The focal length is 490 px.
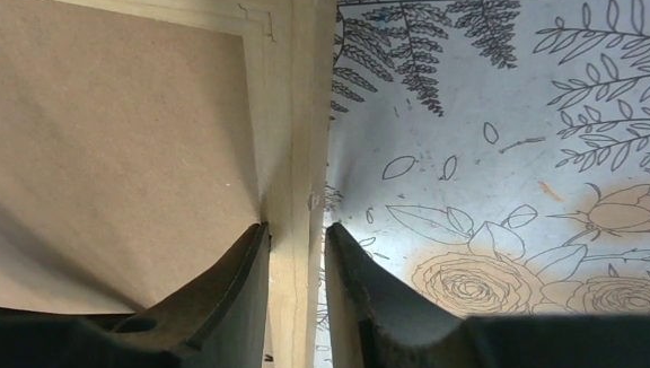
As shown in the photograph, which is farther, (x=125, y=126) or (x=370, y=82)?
(x=125, y=126)

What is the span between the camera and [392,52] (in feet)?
0.346

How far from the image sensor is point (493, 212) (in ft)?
0.434

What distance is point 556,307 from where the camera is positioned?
155mm

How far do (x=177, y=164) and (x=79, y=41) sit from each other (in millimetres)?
44

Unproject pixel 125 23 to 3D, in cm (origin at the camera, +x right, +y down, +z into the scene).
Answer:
(-4.7, -3.8, 11.1)

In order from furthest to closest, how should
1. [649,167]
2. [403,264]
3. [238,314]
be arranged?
[403,264], [649,167], [238,314]

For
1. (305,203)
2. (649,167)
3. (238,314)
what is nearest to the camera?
(238,314)

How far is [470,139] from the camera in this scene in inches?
4.60

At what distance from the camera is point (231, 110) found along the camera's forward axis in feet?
0.402

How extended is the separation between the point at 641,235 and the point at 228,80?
10.8 cm

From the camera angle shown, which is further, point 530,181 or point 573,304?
point 573,304

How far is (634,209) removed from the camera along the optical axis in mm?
118

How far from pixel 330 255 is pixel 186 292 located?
4.9 cm

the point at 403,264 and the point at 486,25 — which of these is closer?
the point at 486,25

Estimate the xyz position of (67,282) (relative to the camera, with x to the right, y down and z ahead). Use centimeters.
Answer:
(-13.9, 5.3, 25.5)

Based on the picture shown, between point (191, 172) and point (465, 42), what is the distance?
87 mm

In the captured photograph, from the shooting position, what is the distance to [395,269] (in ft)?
0.542

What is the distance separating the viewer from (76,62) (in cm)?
12.5

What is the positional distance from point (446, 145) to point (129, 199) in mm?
111

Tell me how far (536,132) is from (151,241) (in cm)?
14.2

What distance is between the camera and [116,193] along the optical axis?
16.8 centimetres

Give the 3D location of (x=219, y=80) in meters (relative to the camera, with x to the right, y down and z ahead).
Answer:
(-0.026, -0.025, 0.116)
